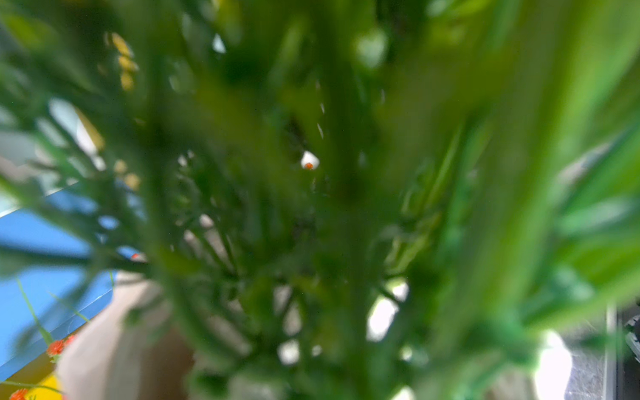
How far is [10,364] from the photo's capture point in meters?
0.181

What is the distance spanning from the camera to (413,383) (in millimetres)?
61

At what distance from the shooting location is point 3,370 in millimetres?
179

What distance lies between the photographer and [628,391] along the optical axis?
0.278 meters
